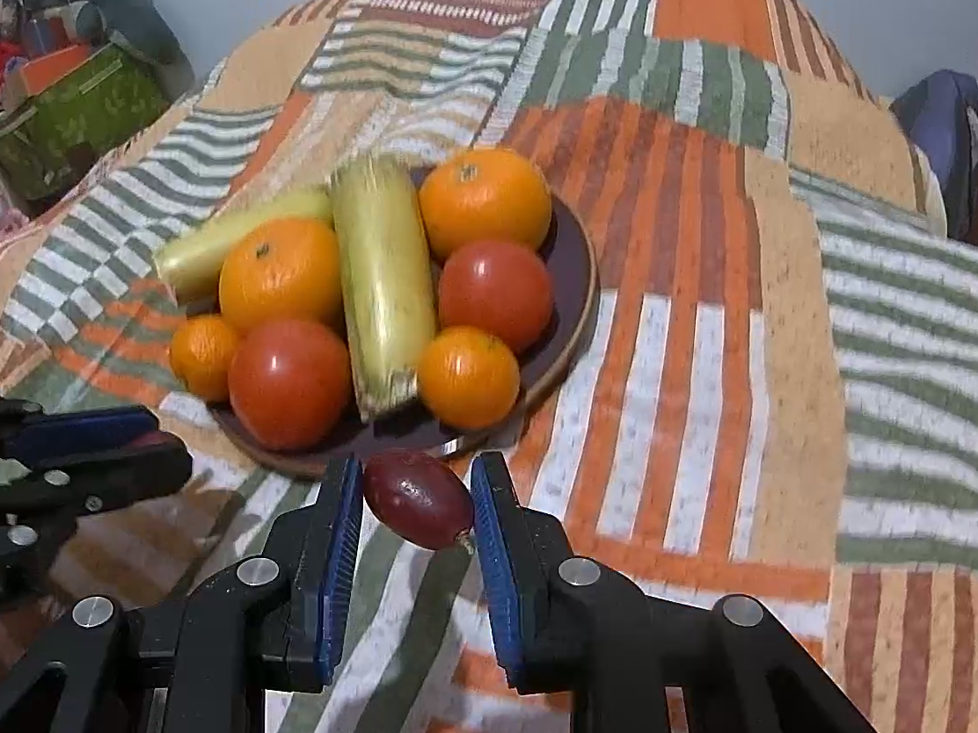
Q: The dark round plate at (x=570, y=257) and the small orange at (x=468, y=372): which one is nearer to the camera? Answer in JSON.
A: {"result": "small orange"}
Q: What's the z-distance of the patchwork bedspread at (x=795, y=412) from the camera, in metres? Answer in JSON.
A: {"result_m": 0.157}
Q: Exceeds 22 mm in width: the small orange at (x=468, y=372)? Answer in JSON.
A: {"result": true}
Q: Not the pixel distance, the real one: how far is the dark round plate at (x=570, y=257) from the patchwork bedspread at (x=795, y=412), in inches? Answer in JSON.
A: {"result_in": 4.5}
